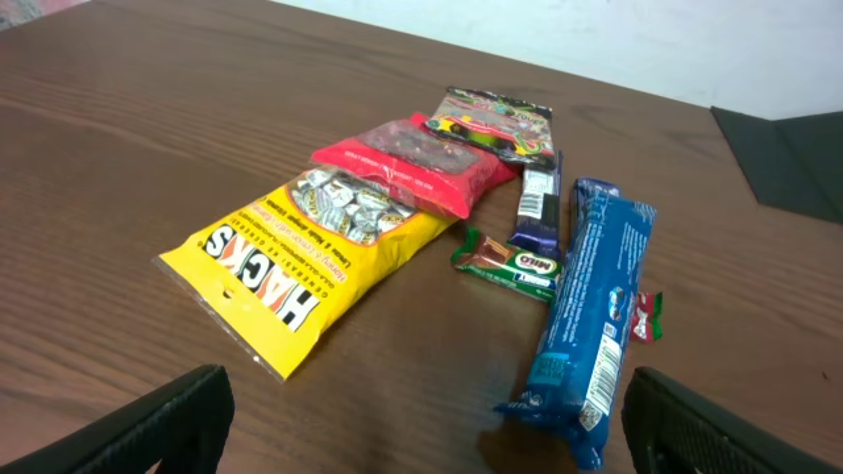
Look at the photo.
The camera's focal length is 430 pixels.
1. How far apart sideways are the gripper tips and the small green Milo bar @ (507, 263), and in what direction? [centimeters] Reply in plain English.
5.5 cm to the right or so.
2. Determine whether the gripper is lined up with the slim dark bar @ (536, 204) to a tolerance of 4 cm.
No
3. Do I correct left or right to get aligned with the long shiny blue pack @ (594, 316)? Reply in plain English.
The answer is right.
4. Could you estimate how far the crinkled red packet @ (410, 166) is from the fingertips of the gripper? [centimeters] Reply in plain English.
20.0 cm away.
5. Tell me the along-axis distance from the gripper's tips to the long shiny blue pack @ (594, 316). [centimeters] Reply in plain English.
Estimated 11.1 cm.
6. What's the camera's distance to the small green Milo bar @ (507, 263)? [centimeters] Reply in plain English.
Maybe 28.4 cm.
7. Tool tip moves 9.7 cm along its heading. Still short of the slim dark bar @ (536, 204) afterwards?
Yes
